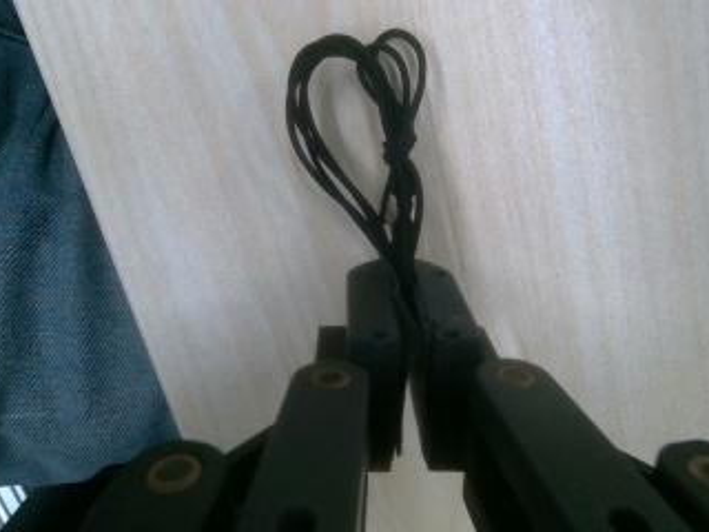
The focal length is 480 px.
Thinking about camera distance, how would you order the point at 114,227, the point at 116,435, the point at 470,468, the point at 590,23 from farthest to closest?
the point at 116,435 > the point at 114,227 > the point at 590,23 > the point at 470,468

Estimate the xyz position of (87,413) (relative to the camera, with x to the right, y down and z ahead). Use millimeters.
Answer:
(-94, 52, 168)

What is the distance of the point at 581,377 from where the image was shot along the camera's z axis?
0.118 meters

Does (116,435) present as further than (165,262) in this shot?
Yes

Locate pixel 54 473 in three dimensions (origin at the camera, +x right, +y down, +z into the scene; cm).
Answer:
(-11.9, 8.2, 19.0)

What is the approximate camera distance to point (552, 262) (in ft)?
0.367

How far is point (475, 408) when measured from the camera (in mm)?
70

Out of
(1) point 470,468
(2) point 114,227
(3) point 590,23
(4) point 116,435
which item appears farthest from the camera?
(4) point 116,435

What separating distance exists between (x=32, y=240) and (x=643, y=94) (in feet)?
0.601

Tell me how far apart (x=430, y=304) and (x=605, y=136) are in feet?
0.190

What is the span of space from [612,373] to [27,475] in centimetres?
21.4

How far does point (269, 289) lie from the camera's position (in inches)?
4.73

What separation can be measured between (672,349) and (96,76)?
150 millimetres

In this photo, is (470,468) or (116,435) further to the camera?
(116,435)

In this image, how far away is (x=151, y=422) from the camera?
174 mm

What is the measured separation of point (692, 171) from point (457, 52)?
0.187 feet

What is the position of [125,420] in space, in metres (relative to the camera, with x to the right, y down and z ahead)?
(-0.082, 0.055, 0.171)

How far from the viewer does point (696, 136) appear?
10.2 centimetres

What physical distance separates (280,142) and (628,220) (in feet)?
0.265

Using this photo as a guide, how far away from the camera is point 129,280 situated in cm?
12.2

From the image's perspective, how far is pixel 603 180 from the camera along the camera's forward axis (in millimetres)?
106

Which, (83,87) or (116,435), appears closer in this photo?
(83,87)

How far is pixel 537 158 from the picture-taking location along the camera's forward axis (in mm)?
107
